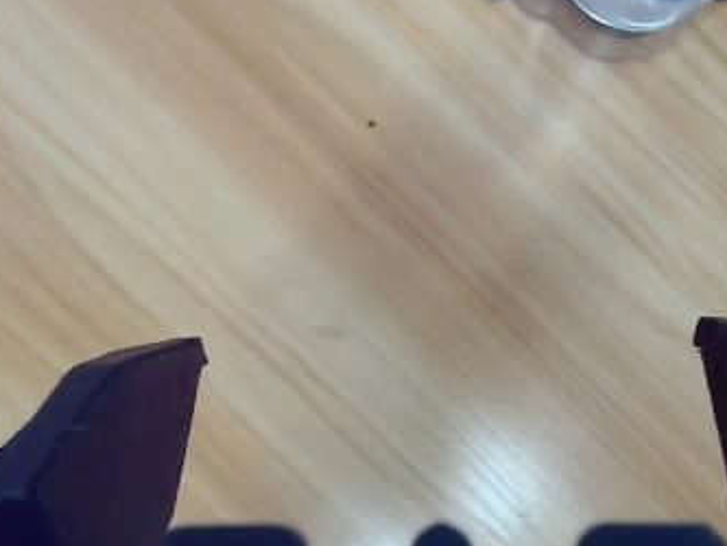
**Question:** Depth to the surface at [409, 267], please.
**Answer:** 284mm

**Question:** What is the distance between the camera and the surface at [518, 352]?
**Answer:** 274mm

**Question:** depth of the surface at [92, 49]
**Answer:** 313mm

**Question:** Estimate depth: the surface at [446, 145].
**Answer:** 290mm

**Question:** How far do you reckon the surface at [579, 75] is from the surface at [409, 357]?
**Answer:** 143mm

